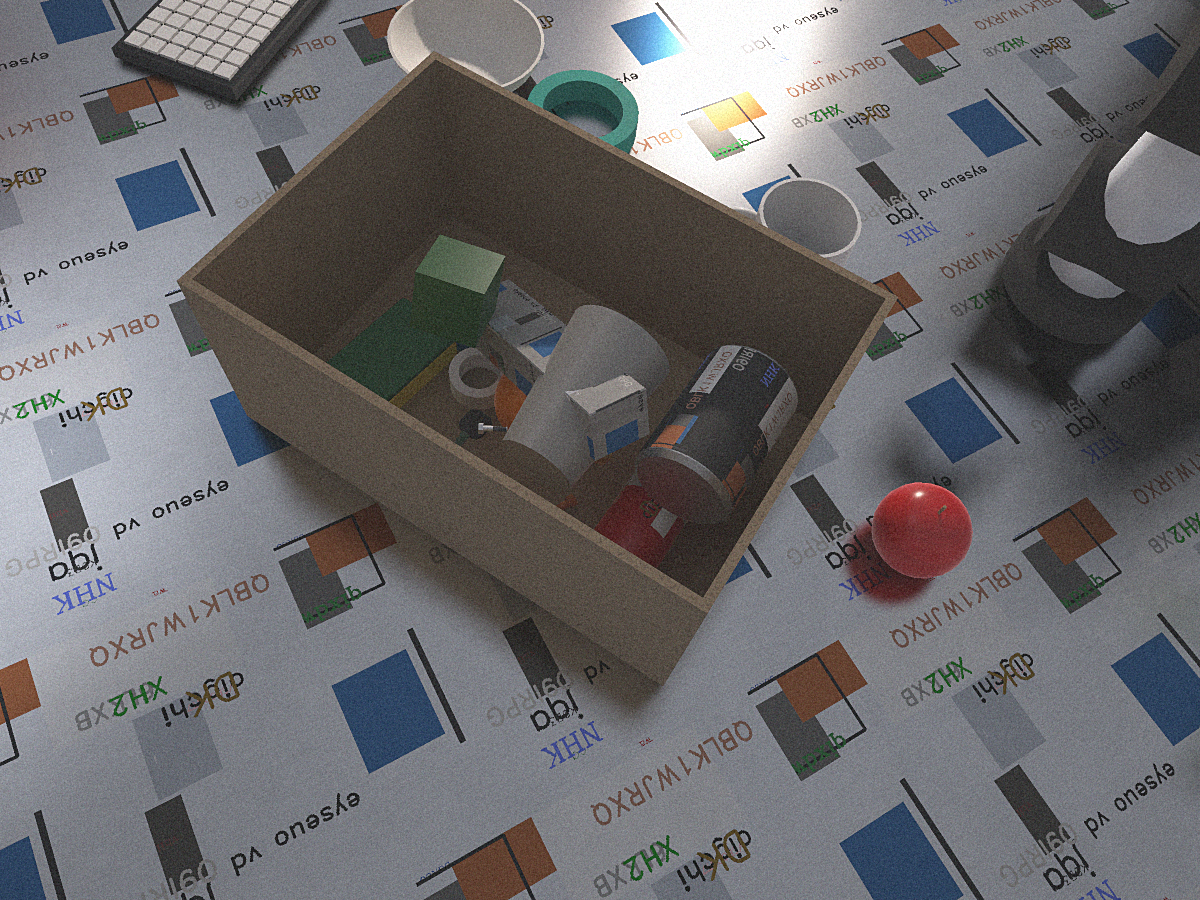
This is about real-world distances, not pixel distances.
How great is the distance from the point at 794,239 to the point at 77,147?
0.65m

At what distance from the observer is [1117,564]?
72.4cm

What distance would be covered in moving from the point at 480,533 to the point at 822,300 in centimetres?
28.5

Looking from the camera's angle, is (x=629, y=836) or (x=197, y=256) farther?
(x=197, y=256)

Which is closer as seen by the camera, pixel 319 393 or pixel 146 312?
pixel 319 393

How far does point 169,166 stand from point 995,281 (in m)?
0.75

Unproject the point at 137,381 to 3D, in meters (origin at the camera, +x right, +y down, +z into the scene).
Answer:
(-0.364, -0.054, 0.728)

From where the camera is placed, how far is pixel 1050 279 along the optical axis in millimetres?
806

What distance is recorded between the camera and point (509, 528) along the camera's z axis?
0.58 metres

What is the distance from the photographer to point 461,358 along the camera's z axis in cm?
73.2

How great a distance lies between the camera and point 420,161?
0.73 metres

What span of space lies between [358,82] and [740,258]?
464 millimetres

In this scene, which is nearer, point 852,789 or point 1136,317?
point 852,789

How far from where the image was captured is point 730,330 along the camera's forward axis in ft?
2.39

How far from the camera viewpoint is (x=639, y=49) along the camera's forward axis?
94.9cm

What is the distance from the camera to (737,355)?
2.085 ft

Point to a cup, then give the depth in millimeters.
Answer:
(574, 367), 593 millimeters

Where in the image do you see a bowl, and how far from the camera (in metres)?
(469, 37), 0.927 metres

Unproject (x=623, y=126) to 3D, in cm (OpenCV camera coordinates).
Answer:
(2.2, -30.2, 86.4)
